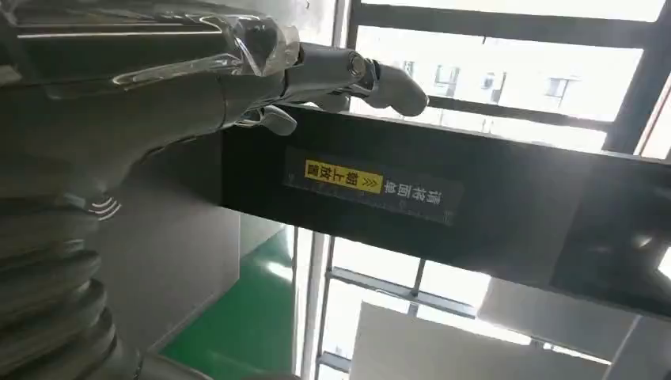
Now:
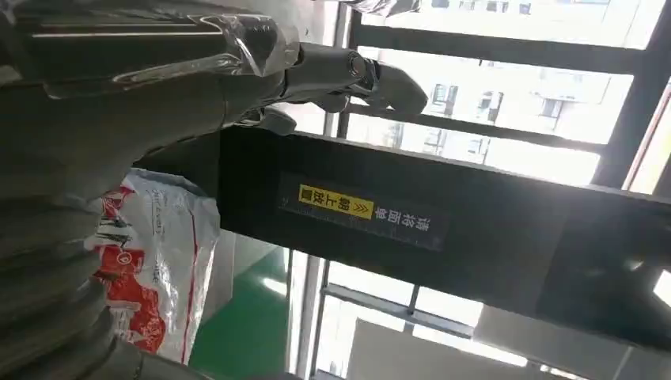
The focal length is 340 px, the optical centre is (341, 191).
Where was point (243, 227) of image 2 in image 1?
[248, 207]
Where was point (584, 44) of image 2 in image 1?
[591, 18]
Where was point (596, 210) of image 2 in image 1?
[614, 177]
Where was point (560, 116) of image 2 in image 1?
[564, 95]
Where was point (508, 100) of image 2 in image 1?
[511, 80]
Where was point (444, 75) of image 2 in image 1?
[446, 56]
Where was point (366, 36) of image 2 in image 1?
[367, 14]
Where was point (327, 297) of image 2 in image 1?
[332, 280]
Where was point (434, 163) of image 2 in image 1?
[442, 132]
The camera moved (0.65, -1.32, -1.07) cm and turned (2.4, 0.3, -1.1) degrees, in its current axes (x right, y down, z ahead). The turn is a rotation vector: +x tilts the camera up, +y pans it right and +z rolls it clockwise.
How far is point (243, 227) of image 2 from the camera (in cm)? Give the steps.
In image 1: (248, 207)
Lens distortion: small
With the camera's turn undone = (248, 207) rotated by (-2.4, -0.3, 1.1) degrees = (245, 220)
Shift in y = 220 − 227 = -7 px, too small to triangulate
Depth ≈ 46.0 cm
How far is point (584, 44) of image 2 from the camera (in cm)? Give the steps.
In image 1: (591, 18)
Lens distortion: small
With the camera's turn undone = (591, 18) rotated by (-2.4, -0.3, 1.1) degrees = (586, 41)
Shift in y = 41 − 44 = -3 px, too small to triangulate
Depth ≈ 179.4 cm
